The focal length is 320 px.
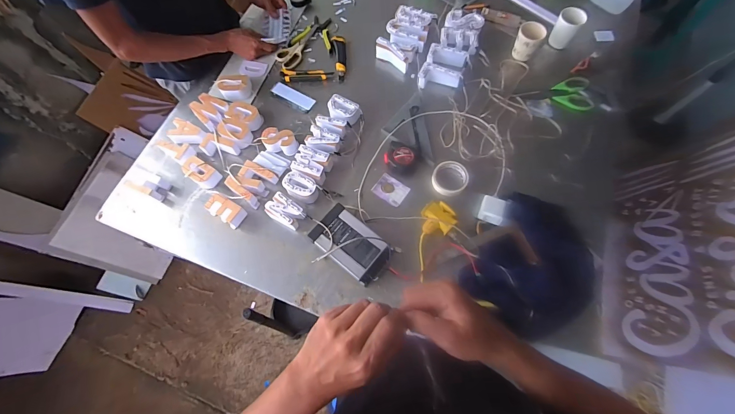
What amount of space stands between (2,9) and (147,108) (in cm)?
56.8

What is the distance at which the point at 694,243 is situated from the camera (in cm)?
120.3

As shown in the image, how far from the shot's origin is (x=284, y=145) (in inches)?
33.93

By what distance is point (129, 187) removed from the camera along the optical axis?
849 mm

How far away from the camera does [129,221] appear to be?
2.796 feet

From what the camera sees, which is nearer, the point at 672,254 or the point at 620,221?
the point at 672,254

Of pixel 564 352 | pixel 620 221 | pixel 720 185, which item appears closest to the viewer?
pixel 564 352

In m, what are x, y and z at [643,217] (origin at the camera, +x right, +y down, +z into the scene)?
(1.198, 0.045, 1.390)

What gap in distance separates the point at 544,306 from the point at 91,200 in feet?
5.66

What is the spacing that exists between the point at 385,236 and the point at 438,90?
0.48 meters

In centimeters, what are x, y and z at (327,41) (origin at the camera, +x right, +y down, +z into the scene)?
(-13.1, -53.5, 104.9)

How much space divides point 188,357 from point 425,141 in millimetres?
1496

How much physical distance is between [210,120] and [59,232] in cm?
99.6

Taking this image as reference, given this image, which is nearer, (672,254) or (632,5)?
(632,5)

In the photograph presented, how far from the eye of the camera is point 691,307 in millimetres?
1137

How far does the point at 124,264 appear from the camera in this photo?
4.902 ft

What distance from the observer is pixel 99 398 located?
156.1 centimetres

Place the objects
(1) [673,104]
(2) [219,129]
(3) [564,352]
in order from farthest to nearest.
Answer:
(1) [673,104] → (2) [219,129] → (3) [564,352]

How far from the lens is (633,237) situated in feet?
4.61

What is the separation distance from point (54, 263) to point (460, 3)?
1.93 meters

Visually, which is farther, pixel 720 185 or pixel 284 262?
pixel 720 185

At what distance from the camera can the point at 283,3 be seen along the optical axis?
1094mm

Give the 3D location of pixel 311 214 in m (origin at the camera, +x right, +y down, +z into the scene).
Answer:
(-0.144, 0.018, 0.832)
